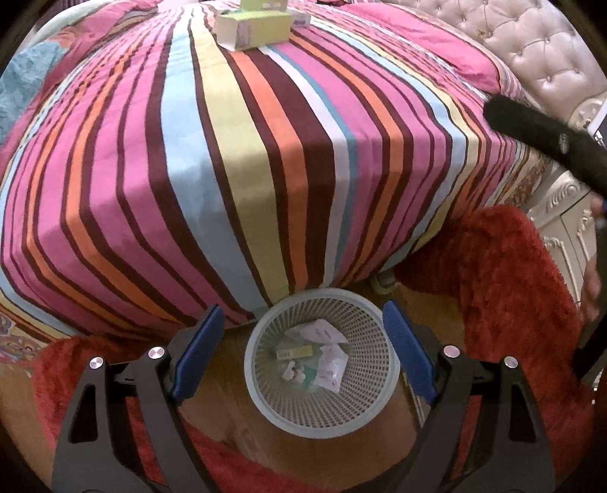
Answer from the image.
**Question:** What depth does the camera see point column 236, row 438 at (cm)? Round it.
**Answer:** Somewhere near 43 cm.

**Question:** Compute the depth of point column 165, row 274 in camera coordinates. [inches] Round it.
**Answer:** It's roughly 7 in from the lens.

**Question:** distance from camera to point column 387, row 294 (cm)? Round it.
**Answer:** Somewhere near 64 cm.

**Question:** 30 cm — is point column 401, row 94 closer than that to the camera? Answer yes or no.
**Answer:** yes

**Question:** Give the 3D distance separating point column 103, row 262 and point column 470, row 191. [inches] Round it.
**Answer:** About 18 in apart.

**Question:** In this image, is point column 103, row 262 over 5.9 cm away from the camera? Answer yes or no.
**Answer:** yes

